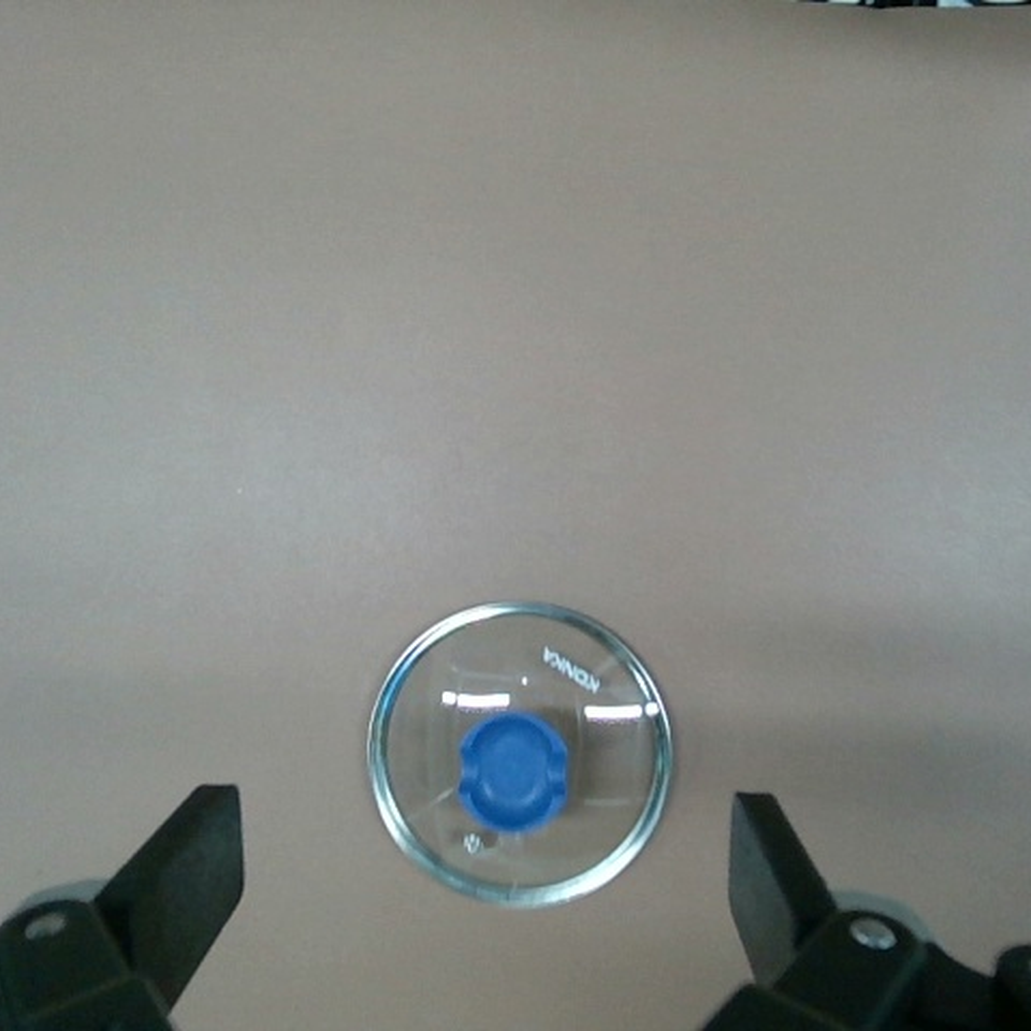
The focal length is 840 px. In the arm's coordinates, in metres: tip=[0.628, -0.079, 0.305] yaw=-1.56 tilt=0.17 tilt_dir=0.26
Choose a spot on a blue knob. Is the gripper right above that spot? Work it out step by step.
Blue knob: at (512, 789)
Going straight down, the gripper lands at: (546, 673)
Gap right in the picture ≈ -0.017 m
Gap up in the picture ≈ -0.054 m
Picture right, in the arm's axes = (cos(yaw), sin(yaw)) = (cos(-1.56), sin(-1.56)) = (0.011, -1.000)
Picture up, in the arm's axes = (-sin(yaw), cos(yaw)) = (1.000, 0.011)
Move = gap right · picture right + gap up · picture up = -0.017 · (0.011, -1.000) + (-0.054) · (1.000, 0.011) = (-0.054, 0.016) m
Target = tip + move = (0.628, -0.079) + (-0.054, 0.016) = (0.574, -0.063) m
Distance to move = √((-0.054)² + 0.016²) = 0.056 m
Lined up (within 0.02 m)? 0.056 ≥ 0.02, so no
